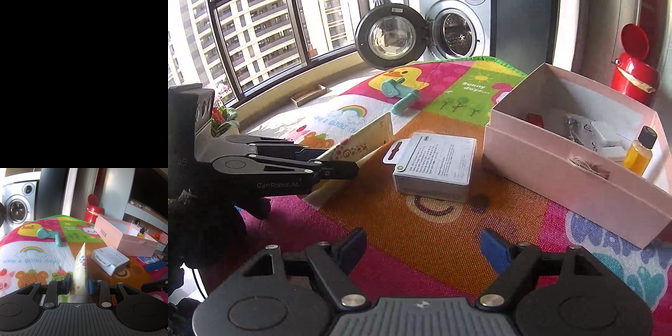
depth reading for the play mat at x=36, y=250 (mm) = 207
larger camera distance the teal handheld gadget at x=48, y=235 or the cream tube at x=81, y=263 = teal handheld gadget
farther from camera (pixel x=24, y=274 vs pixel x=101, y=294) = pixel x=24, y=274
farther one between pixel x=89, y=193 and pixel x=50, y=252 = pixel x=89, y=193
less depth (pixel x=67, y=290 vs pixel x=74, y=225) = pixel x=67, y=290
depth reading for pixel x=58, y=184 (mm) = 924
